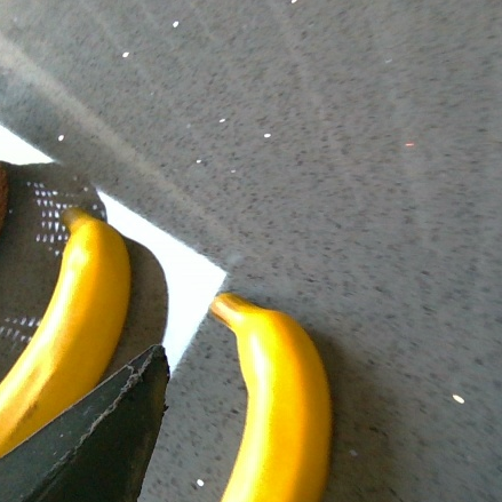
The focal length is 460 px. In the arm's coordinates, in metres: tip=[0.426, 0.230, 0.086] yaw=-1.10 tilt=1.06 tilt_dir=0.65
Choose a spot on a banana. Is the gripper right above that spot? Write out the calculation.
Banana: pixel (65, 357)
Where the gripper would land: (416, 440)
Gap right in the picture ≈ -0.180 m
Gap up in the picture ≈ 0.041 m
Picture right, in the arm's axes = (cos(yaw), sin(yaw)) = (cos(-1.10), sin(-1.10)) = (0.454, -0.891)
Picture up, in the arm's axes = (-sin(yaw), cos(yaw)) = (0.891, 0.454)
Move = gap right × picture right + gap up × picture up = -0.180 × (0.454, -0.891) + 0.041 × (0.891, 0.454) = (-0.045, 0.179) m
Goal = tip + move = (0.426, 0.230) + (-0.045, 0.179) = (0.381, 0.409) m
Length of the move = √((-0.045)² + 0.179²) = 0.185 m
Lined up (within 0.02 m)? 0.185 ≥ 0.02, so no
